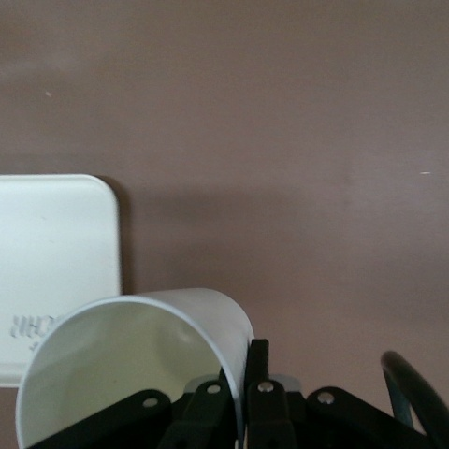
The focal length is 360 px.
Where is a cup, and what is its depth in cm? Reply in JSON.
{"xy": [118, 346], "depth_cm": 17.1}
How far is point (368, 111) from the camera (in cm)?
34.8
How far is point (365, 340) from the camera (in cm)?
36.4
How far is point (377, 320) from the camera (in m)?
0.362
